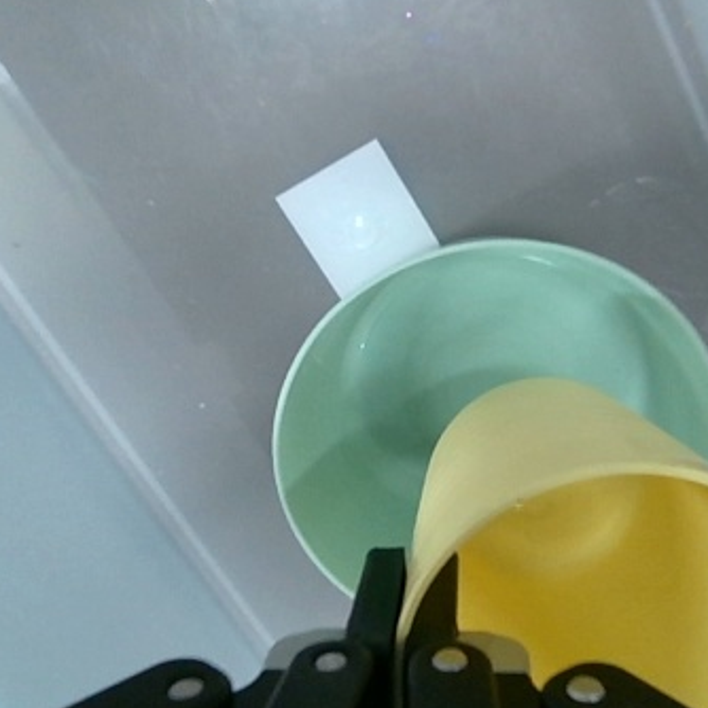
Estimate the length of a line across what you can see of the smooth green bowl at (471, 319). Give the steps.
True size ≈ 12.3 cm
Opposite edges: (273, 461), (689, 322)
Size in pixels = √((689 − 273)² + (461 − 322)²) = 439 px
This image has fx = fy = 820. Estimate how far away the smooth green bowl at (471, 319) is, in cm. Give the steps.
Distance = focal length × true size ÷ size in pixels = 820 × 12.3 ÷ 439 = 23.0 cm
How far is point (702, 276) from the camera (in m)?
0.25
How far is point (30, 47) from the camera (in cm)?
22.7
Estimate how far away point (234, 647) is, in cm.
28.5
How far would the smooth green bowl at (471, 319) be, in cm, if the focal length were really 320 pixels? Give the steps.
Distance = focal length × true size ÷ size in pixels = 320 × 12.3 ÷ 439 = 9.0 cm
